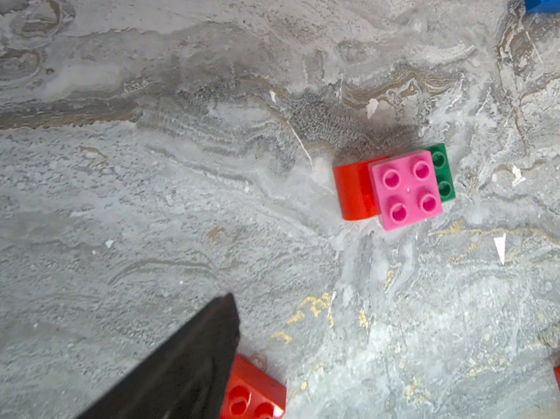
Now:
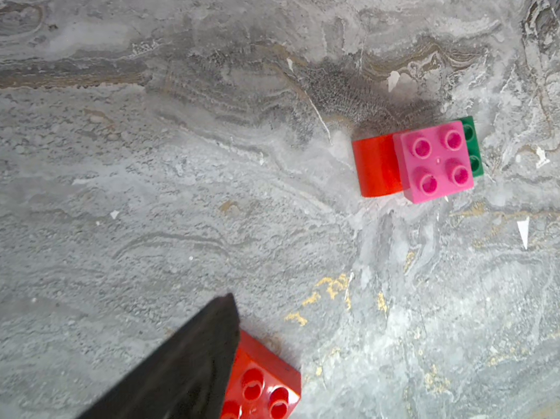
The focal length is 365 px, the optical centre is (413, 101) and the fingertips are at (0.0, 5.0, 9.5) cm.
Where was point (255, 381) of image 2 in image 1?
[241, 397]
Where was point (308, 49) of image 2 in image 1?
[290, 81]
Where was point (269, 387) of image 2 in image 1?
[254, 402]
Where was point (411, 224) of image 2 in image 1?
[390, 244]
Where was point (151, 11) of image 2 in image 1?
[141, 52]
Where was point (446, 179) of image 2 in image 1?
[416, 207]
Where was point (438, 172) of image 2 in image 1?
[409, 201]
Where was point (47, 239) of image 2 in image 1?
[47, 269]
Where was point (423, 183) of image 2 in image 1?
[393, 211]
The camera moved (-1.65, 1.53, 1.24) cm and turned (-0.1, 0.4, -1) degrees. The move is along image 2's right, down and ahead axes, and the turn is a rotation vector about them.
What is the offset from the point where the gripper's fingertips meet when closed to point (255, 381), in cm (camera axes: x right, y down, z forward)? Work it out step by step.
Same point in image 1: (241, 397)
Lens distortion: small
With the camera's turn undone = (241, 397) rotated by (0.1, -0.4, 1) degrees = (233, 394)
Disparity in x = 233 − 255 = -22 px
Pixels from centre = 233 − 413 = -180 px
Depth = (focal length × move right − pixels from centre × move ahead) ÷ disparity = (365 × (-1.65) − (-180) × 1.24) ÷ (-22) = (-602.25 − (-223.2)) ÷ (-22) = -379.05 ÷ (-22) = 17.2 cm
Right of the camera ≈ -7.4 cm
Down from the camera ≈ 12.4 cm
Offset = (right, down, depth) − fingertips = (-7.4, 12.4, 17.2) − (0.0, 5.0, 9.5) = (-7.4, 7.4, 7.7) cm
Between the fingers? no
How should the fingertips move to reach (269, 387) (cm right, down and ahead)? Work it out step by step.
Same point in image 1: (254, 402)
Lens distortion: small
With the camera's turn undone = (254, 402) rotated by (0.1, -0.4, 1) degrees = (246, 399)
Disparity in x = 246 − 269 = -23 px
Pixels from centre = 246 − 413 = -167 px
Depth = (focal length × move right − pixels from centre × move ahead) ÷ disparity = (365 × (-1.65) − (-167) × 1.24) ÷ (-23) = (-602.25 − (-207.08)) ÷ (-23) = -395.17 ÷ (-23) = 17.2 cm
Right of the camera ≈ -6.8 cm
Down from the camera ≈ 12.6 cm
Offset = (right, down, depth) − fingertips = (-6.8, 12.6, 17.2) − (0.0, 5.0, 9.5) = (-6.8, 7.6, 7.7) cm
Between the fingers? no
